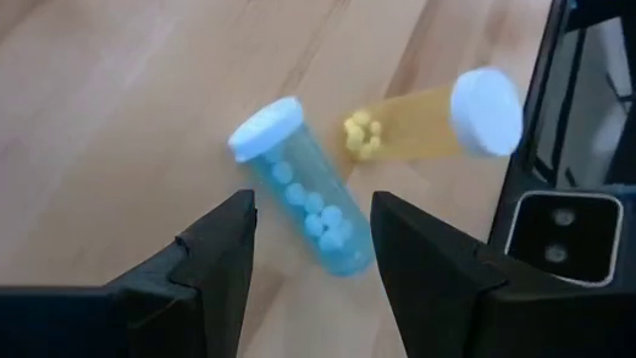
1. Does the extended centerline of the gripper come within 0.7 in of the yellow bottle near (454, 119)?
no
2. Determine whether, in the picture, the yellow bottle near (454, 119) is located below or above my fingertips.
above
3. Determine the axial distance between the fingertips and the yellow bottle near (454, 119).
0.6 in
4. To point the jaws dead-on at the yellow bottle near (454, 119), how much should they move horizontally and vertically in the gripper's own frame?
right 1.6 in, then up 0.9 in
